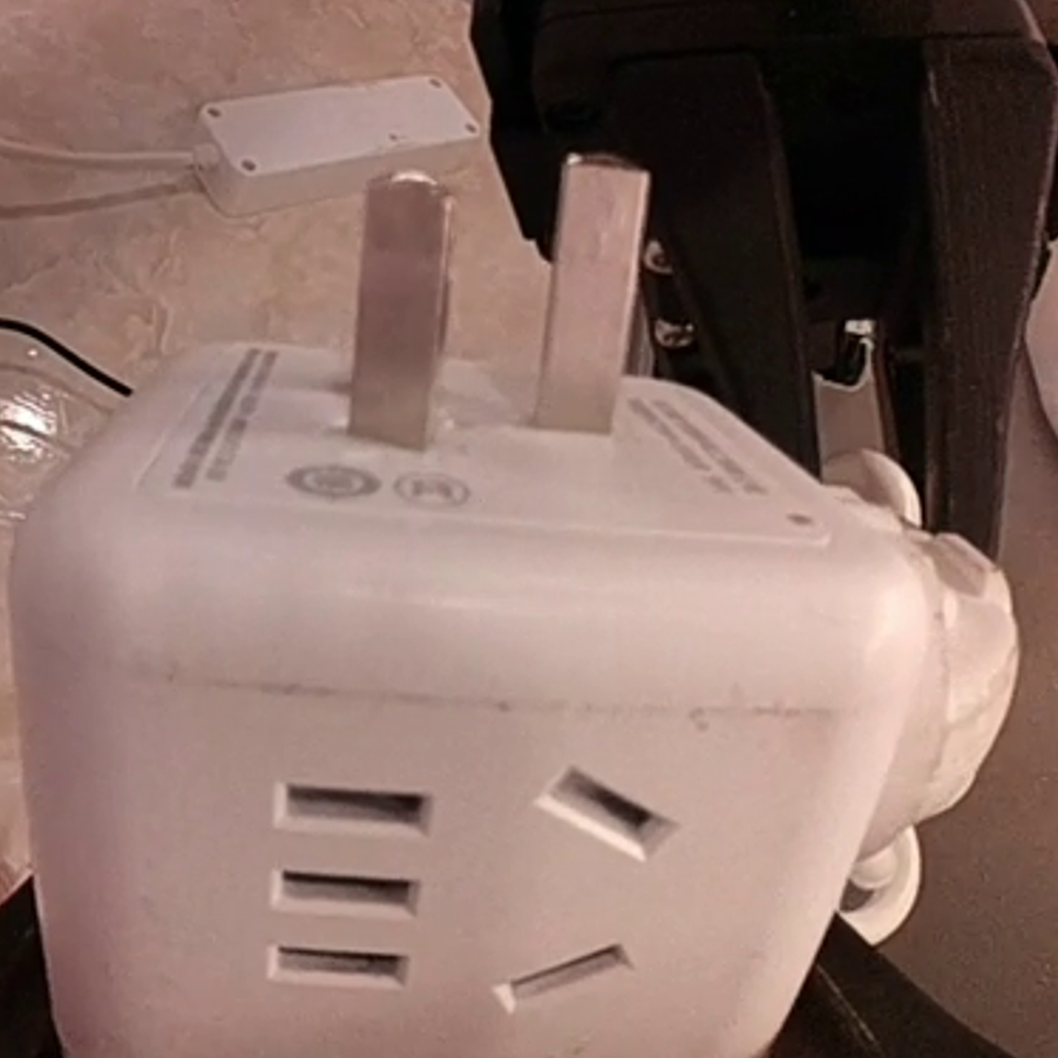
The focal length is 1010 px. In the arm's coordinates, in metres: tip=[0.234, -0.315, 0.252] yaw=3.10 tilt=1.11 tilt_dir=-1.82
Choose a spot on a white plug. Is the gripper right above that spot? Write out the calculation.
White plug: at (480, 721)
Spot straight below the gripper: (403, 905)
Offset right in the image ~ -0.017 m, ignoring height (the point only appears right of the landing spot because of the viewpoint)
Offset up in the image ~ 0.004 m
Image right, in the arm's axes = (cos(yaw), sin(yaw)) = (cos(3.10), sin(3.10)) = (-0.999, 0.042)
Image up, in the arm's axes = (-sin(yaw), cos(yaw)) = (-0.042, -0.999)
Move = offset right * image right + offset up * image up = -0.017 * (-0.999, 0.042) + 0.004 * (-0.042, -0.999) = (0.017, -0.005) m
New position = tip + move = (0.234, -0.315) + (0.017, -0.005) = (0.251, -0.320) m
Distance to move = sqrt(0.017**2 + (-0.005)**2) = 0.018 m
Lined up (within 0.02 m)? 0.018 < 0.02, so yes
